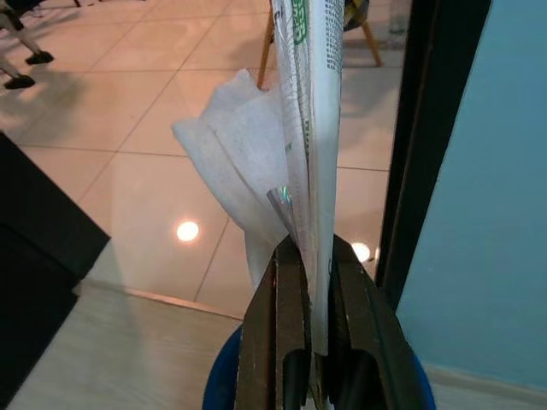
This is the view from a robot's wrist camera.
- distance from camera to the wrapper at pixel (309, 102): 6.7 cm
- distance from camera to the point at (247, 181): 12.1 cm
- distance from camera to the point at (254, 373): 6.2 cm
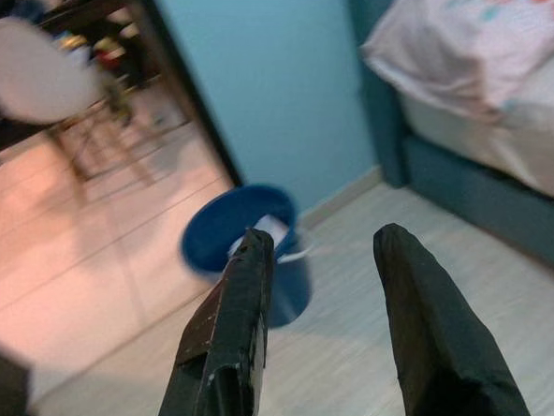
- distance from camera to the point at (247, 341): 6.5 cm
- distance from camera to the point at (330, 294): 103.5 cm
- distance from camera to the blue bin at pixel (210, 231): 102.6 cm
